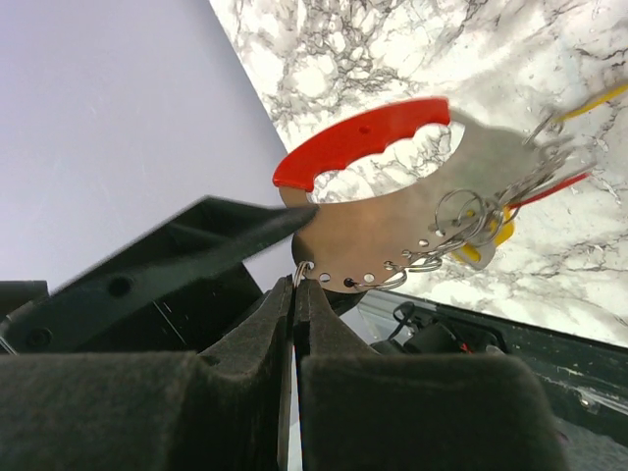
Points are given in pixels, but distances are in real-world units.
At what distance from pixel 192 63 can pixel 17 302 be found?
1.972 feet

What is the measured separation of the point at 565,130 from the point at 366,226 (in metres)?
0.204

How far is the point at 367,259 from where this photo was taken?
0.160 m

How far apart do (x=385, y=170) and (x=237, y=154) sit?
34.0 cm

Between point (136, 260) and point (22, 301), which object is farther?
point (22, 301)

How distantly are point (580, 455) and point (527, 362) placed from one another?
131 mm

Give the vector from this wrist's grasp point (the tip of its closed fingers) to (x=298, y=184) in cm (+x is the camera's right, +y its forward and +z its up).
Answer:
(-0.1, 2.4, 4.2)

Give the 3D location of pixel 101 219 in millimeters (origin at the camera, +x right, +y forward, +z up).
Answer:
(-359, 643, 30)

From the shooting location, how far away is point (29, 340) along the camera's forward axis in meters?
0.138

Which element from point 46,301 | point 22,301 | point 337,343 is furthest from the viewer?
point 22,301

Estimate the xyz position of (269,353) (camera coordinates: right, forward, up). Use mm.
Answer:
(-9, 77, -23)

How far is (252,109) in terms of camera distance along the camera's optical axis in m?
0.730

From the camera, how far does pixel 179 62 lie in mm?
682

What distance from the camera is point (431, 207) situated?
0.172 metres

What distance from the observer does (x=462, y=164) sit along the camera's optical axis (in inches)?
7.22

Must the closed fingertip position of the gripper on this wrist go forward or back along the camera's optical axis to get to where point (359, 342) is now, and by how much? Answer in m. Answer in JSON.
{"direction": "back", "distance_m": 0.065}

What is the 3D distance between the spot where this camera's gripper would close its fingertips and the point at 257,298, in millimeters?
68

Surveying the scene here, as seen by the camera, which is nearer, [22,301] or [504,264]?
[22,301]

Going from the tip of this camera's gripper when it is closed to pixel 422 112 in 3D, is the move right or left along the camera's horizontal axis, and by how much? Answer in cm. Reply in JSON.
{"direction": "right", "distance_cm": 6.0}

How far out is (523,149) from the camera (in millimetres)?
188

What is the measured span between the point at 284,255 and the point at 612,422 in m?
0.544

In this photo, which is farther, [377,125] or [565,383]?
[565,383]

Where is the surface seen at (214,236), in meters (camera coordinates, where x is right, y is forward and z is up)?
(-0.042, 0.162, 0.000)

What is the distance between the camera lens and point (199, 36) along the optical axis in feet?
2.273

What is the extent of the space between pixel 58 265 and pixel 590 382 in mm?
739

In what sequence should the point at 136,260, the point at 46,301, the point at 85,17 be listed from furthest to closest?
the point at 85,17 → the point at 136,260 → the point at 46,301

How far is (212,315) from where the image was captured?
0.635ft
